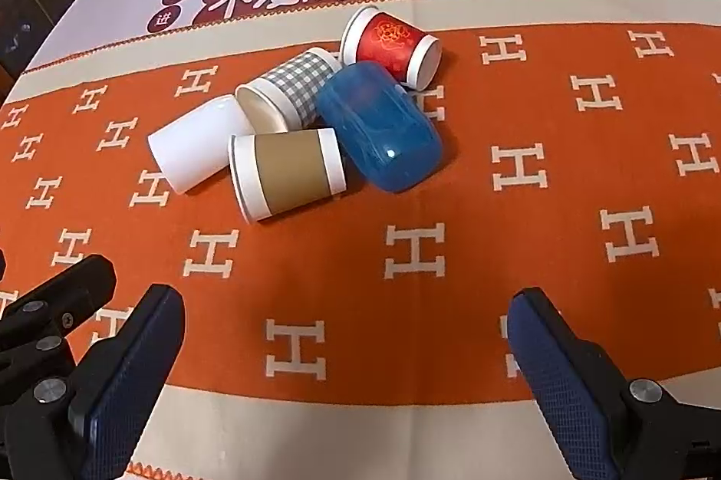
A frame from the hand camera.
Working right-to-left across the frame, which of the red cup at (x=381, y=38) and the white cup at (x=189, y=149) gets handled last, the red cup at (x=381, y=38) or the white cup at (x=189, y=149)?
the white cup
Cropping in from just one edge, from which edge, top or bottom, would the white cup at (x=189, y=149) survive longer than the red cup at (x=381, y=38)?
top
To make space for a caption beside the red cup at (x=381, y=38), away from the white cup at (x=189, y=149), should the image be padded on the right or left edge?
right
